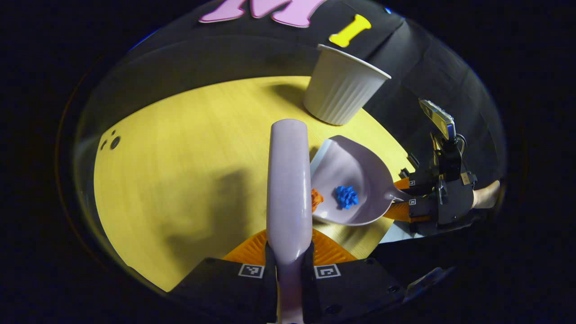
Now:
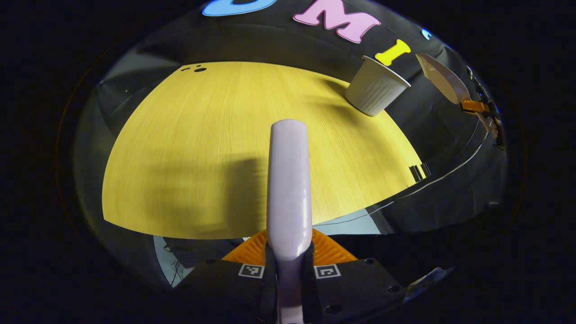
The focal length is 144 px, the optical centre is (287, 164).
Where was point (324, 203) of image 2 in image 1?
hidden
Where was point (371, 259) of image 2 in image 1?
on the gripper
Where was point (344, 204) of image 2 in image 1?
hidden
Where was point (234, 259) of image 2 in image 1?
on the gripper
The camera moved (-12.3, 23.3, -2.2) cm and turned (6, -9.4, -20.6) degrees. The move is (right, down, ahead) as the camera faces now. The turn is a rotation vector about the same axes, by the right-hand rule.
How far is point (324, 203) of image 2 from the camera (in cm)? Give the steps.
In image 1: hidden, so can't triangulate
Depth ≈ 24.1 cm
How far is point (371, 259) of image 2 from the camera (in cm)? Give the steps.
In image 1: it moves with the camera, so can't triangulate
Depth ≈ 6.1 cm
